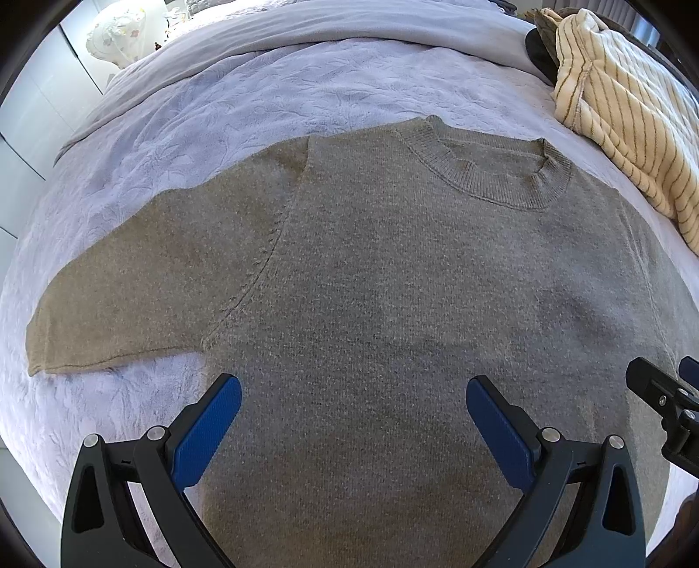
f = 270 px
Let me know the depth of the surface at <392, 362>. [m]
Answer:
0.14 meters
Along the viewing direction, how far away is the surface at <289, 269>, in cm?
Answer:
16 centimeters
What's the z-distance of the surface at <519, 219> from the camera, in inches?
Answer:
6 inches
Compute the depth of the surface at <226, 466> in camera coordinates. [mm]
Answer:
121 millimeters
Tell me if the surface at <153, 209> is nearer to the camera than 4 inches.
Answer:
no
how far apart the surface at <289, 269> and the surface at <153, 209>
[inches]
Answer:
6 inches
